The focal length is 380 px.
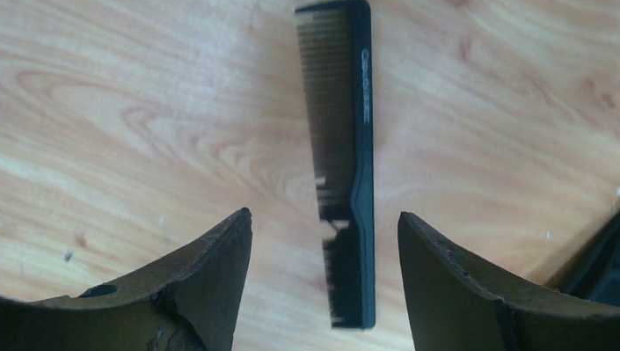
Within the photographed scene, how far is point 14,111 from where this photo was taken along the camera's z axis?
16.8 cm

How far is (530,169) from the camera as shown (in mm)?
179

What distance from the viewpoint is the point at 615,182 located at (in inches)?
7.18

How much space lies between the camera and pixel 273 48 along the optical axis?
0.506 feet

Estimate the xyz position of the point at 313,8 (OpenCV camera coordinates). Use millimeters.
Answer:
(1, -65, 147)

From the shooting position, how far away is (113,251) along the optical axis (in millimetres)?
205

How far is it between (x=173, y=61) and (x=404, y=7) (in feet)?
0.310

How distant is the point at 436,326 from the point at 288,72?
0.111 meters

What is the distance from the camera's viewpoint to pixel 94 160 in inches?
7.06

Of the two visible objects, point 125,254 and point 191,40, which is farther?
point 125,254

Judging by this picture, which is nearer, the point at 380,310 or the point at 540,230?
the point at 540,230

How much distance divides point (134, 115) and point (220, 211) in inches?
2.33

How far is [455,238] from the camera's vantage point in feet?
0.656

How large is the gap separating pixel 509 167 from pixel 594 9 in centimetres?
7.3

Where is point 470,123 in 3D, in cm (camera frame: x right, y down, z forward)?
(7.3, -2.3, 16.8)

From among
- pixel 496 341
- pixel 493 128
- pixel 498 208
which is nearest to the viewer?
pixel 496 341

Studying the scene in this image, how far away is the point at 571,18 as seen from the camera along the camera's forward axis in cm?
14.6

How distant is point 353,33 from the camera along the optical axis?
150 millimetres

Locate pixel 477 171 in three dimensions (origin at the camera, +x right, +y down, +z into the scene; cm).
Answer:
(8.1, -0.2, 18.0)

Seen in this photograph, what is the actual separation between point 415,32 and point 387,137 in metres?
0.047

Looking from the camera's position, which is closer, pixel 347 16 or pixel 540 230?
pixel 347 16

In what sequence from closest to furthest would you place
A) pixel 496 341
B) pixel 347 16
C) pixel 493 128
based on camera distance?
pixel 496 341 < pixel 347 16 < pixel 493 128

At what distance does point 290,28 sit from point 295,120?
3.8 cm
